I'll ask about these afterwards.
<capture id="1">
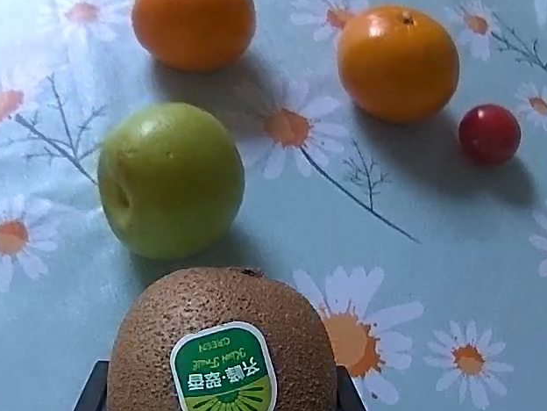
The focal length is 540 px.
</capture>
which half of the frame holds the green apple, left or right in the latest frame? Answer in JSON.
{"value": "left"}
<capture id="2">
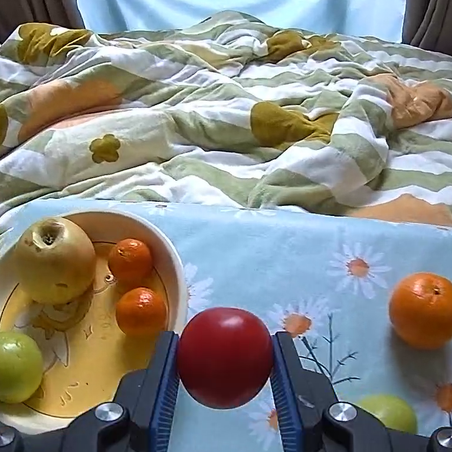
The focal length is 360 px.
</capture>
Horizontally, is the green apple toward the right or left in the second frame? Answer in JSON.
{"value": "left"}
